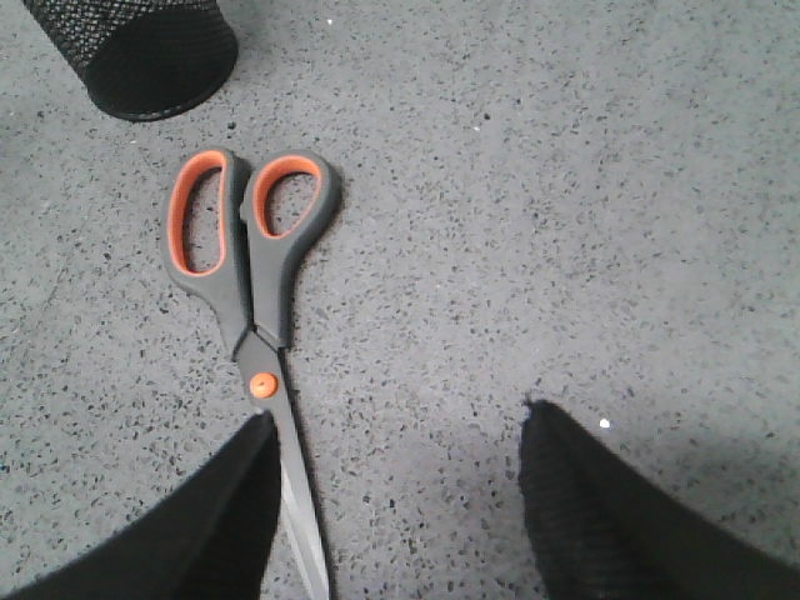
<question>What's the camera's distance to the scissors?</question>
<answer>About 25.4 centimeters.</answer>
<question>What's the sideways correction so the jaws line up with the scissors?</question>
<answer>6.4 centimeters left.</answer>
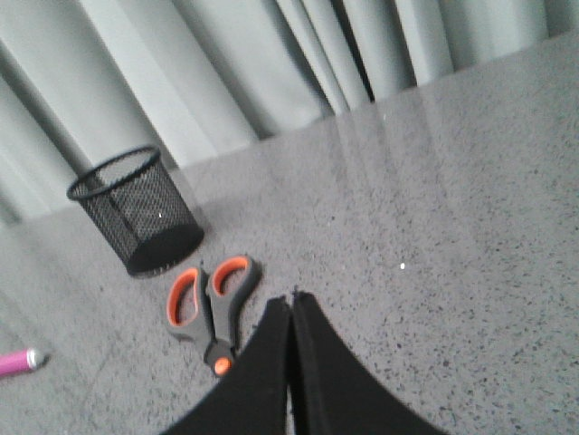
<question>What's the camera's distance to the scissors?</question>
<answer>About 31.0 centimeters.</answer>
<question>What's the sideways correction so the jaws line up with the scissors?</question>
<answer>5.5 centimeters left.</answer>
